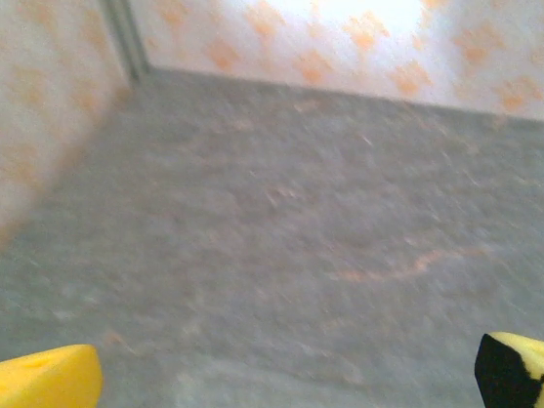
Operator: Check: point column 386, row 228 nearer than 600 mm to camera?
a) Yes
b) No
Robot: a
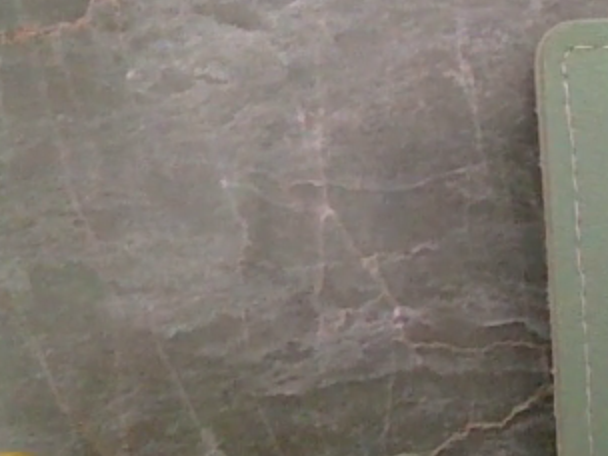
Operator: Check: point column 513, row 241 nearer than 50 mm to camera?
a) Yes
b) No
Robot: b
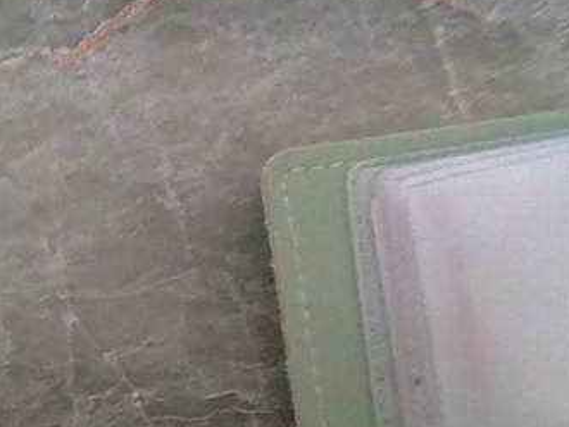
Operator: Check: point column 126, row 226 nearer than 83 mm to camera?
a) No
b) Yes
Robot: a
